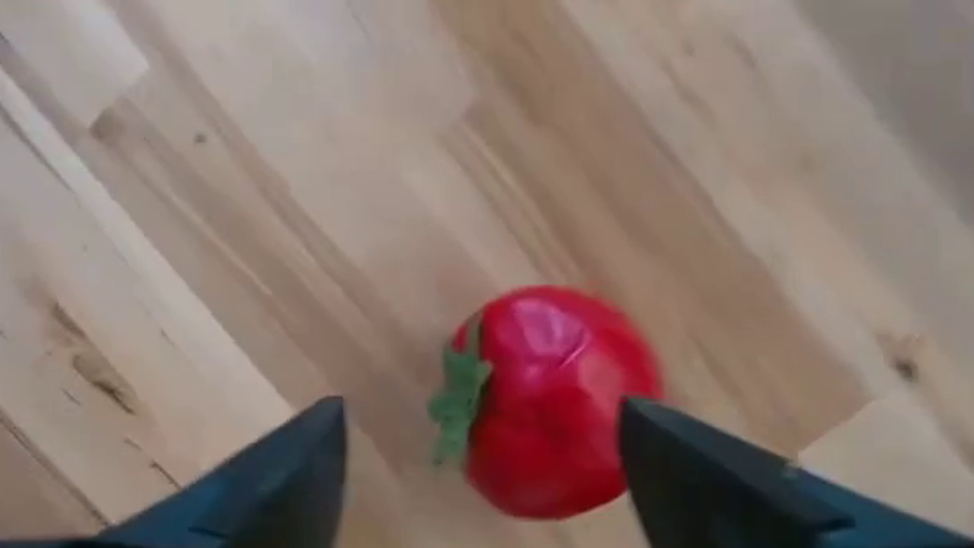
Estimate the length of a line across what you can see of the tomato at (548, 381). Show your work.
True size ~ 6.4 cm
Opposite edges: (500, 510), (582, 294)
Size in the image = sqrt((582 - 500)**2 + (510 - 294)**2) = 231 px
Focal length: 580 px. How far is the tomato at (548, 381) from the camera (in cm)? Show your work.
Distance from the camera = focal length * true size / size in the image = 580 * 6.4 / 231 = 16.1 cm
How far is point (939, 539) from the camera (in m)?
0.06
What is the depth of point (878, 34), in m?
0.19
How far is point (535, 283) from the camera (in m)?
0.20
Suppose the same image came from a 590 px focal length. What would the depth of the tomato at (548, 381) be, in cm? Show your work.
Distance from the camera = focal length * true size / size in the image = 590 * 6.4 / 231 = 16.3 cm
